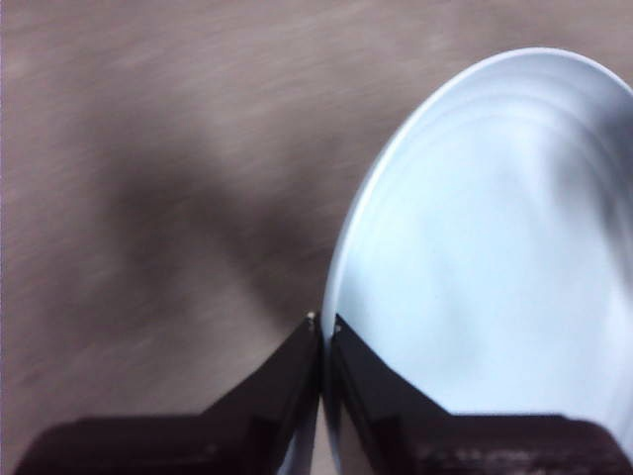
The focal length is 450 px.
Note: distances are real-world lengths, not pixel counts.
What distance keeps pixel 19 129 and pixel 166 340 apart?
0.165m

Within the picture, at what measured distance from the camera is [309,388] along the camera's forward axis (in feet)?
0.332

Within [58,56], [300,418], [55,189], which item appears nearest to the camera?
[300,418]

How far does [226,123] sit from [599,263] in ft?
0.778

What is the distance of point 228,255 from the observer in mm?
283

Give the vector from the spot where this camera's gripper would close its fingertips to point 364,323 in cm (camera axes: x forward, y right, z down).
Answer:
(1.5, 1.3, 0.1)

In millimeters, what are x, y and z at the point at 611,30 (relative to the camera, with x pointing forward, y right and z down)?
(413, 264, -192)

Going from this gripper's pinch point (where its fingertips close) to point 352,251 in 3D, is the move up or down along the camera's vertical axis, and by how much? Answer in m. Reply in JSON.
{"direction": "up", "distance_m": 0.023}

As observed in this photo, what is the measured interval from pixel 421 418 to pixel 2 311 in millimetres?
274

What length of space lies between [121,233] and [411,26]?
275mm

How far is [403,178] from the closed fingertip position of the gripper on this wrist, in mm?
58

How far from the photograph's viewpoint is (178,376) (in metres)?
0.259

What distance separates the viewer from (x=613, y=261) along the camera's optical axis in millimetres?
210

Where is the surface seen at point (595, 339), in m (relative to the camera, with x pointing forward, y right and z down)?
(0.202, 0.122, 0.046)

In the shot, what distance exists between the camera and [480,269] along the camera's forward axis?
0.176 metres

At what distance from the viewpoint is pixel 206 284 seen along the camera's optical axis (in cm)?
27.5

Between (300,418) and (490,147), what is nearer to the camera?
(300,418)

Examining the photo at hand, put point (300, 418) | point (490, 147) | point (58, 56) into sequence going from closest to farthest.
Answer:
point (300, 418)
point (490, 147)
point (58, 56)

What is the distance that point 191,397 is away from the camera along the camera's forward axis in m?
0.257

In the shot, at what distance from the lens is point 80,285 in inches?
10.38

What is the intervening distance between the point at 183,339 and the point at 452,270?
0.553ft

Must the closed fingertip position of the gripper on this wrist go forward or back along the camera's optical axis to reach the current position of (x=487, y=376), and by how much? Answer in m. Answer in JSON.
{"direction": "forward", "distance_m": 0.043}

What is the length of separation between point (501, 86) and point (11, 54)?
0.311 meters

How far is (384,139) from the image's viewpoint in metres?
0.329

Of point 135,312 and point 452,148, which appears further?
point 135,312

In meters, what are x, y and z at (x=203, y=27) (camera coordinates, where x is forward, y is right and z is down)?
(0.331, -0.089, -0.155)

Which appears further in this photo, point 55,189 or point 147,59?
point 147,59
